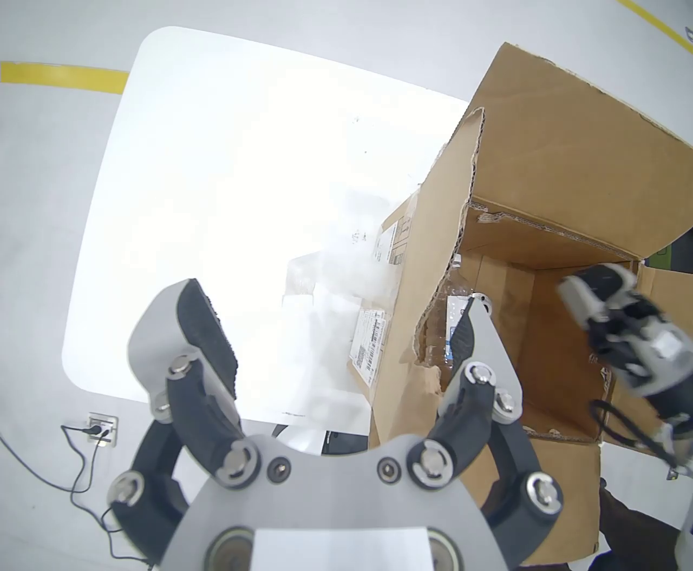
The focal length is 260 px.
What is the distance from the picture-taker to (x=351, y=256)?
415 millimetres

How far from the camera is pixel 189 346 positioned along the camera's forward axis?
0.268 ft

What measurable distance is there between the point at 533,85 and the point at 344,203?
0.272 m

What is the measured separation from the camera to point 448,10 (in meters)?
1.097

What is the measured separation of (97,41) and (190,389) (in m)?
1.620

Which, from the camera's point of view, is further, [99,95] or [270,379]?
[99,95]

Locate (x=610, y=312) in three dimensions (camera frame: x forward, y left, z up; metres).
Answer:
(0.221, -0.251, -0.023)

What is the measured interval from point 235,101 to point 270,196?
0.160 meters

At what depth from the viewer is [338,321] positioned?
0.413 m

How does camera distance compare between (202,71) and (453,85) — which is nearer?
(202,71)

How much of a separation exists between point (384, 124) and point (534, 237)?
0.289 m

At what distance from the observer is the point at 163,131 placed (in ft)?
1.241

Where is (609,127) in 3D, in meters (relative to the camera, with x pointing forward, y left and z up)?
(0.188, -0.222, 0.131)

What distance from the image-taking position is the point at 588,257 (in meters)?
0.324

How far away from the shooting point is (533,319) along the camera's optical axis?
434 mm

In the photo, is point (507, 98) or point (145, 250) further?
point (145, 250)

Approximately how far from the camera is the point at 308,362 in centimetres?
40.6
